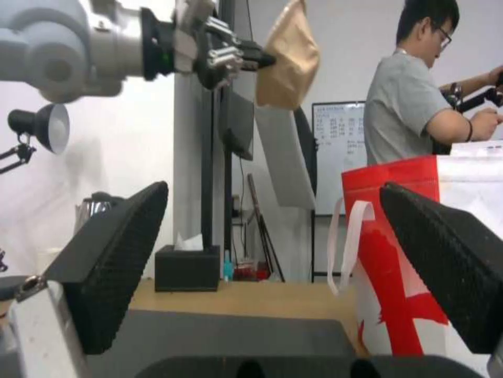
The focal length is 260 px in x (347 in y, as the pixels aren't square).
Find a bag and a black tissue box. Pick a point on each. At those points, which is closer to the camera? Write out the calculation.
Bag: pixel (402, 322), depth ~ 34.6 cm
Black tissue box: pixel (182, 271), depth ~ 81.7 cm
Comparison: 34.6 < 81.7
Closer to the camera: bag
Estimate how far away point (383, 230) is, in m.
0.368
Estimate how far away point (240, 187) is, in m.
3.150
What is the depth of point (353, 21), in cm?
299.0
